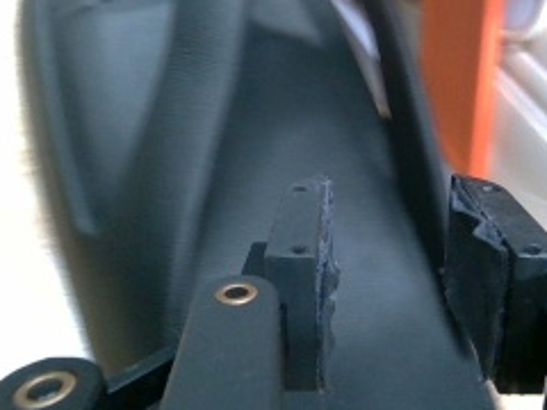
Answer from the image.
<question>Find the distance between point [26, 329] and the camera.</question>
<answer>14.2 cm</answer>
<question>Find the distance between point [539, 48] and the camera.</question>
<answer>14.9 cm</answer>
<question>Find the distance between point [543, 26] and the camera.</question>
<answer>14.5 cm</answer>
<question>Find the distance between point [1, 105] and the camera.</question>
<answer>17.3 cm</answer>
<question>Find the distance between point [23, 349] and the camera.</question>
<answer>14.0 cm</answer>
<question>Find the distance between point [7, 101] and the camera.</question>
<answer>17.5 cm</answer>
